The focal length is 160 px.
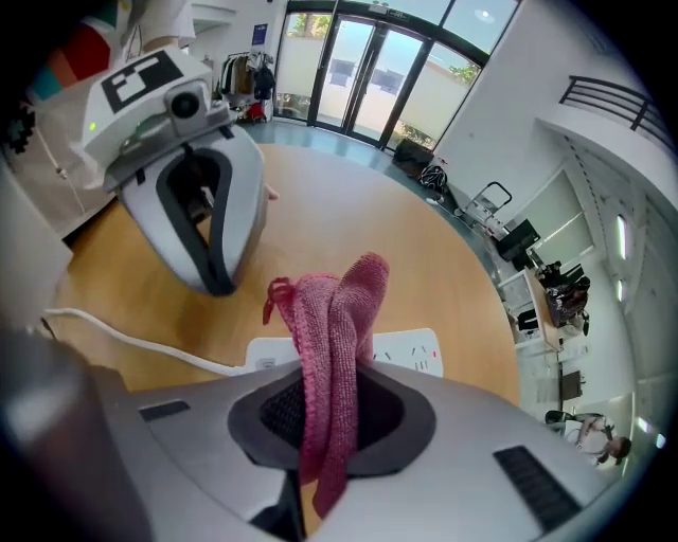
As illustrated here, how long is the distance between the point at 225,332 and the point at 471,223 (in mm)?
3623

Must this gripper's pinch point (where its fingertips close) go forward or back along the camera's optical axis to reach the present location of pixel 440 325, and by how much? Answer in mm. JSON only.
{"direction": "forward", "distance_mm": 81}

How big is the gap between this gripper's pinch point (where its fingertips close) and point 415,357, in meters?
0.115

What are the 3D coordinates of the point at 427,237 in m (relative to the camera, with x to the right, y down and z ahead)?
(0.174, -0.076, 0.275)

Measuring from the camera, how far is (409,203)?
32.1 centimetres

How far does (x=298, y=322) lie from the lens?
0.088 metres

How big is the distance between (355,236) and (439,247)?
0.568 ft

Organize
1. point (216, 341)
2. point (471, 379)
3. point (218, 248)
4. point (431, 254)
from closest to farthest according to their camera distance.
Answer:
point (218, 248) < point (216, 341) < point (471, 379) < point (431, 254)

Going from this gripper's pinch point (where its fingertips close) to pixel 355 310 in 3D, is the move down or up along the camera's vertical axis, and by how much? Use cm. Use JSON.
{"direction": "up", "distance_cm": 3.3}

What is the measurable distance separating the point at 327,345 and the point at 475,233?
11.793 ft

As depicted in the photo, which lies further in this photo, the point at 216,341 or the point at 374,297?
the point at 216,341

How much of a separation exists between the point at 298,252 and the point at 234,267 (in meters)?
0.128

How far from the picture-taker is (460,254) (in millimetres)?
283

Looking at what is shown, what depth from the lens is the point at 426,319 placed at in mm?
187

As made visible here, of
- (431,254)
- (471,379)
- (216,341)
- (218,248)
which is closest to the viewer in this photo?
(218,248)

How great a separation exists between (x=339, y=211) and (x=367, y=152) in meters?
3.352

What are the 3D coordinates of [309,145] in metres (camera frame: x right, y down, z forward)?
(-0.440, -2.260, 2.263)

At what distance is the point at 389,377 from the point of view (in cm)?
7.2

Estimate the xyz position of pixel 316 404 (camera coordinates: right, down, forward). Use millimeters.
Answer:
(-10, 68, 73)

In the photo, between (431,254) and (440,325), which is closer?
(440,325)

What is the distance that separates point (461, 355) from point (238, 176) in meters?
0.301

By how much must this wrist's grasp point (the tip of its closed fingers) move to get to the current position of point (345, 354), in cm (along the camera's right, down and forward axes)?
(1.3, -1.0, -2.2)

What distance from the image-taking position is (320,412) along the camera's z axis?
0.237 feet

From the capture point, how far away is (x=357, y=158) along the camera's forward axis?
2.397 metres

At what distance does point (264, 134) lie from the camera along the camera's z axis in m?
2.185

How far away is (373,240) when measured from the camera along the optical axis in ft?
0.757

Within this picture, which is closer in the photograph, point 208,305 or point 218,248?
point 218,248
